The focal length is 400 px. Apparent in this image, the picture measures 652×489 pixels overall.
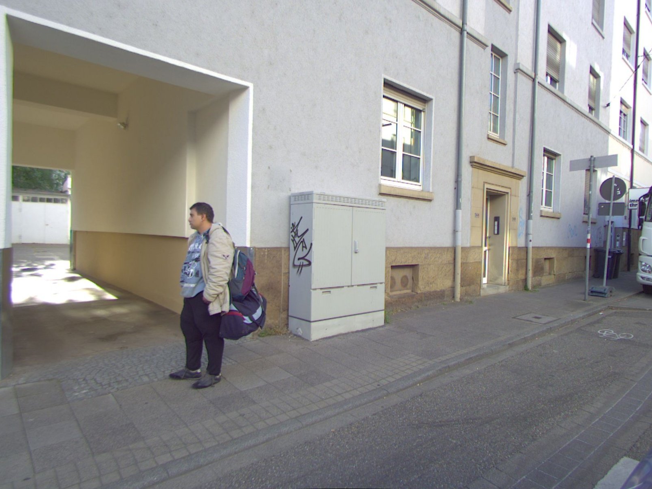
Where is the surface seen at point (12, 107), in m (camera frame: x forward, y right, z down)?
(3.75, -2.80, -1.18)

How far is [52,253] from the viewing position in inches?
717

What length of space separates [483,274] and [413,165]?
13.5ft

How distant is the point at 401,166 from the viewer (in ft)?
23.9

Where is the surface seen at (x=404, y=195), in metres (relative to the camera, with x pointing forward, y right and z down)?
(7.09, 1.40, -0.83)

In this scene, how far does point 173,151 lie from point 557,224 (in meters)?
10.7

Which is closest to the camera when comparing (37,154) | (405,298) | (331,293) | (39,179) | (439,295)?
(331,293)

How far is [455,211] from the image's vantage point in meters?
8.18

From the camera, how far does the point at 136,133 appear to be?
26.8 feet

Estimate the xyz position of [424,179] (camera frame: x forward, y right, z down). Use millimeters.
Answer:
(7757, 1918, -1210)

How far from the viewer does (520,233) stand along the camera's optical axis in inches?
403

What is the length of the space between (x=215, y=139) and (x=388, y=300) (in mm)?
3686

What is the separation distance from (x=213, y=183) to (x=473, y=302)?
209 inches

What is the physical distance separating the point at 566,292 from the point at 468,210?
364 centimetres

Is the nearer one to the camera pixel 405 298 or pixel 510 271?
pixel 405 298

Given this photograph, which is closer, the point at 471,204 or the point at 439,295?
the point at 439,295

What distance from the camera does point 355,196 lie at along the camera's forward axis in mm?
5566

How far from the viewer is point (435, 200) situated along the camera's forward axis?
7.74 meters

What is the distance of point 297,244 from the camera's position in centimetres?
540

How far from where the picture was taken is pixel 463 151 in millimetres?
8126

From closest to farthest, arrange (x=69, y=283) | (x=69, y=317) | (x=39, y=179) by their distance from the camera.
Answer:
1. (x=69, y=317)
2. (x=69, y=283)
3. (x=39, y=179)

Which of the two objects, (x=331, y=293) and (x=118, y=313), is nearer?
(x=331, y=293)

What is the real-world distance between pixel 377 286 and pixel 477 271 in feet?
12.8
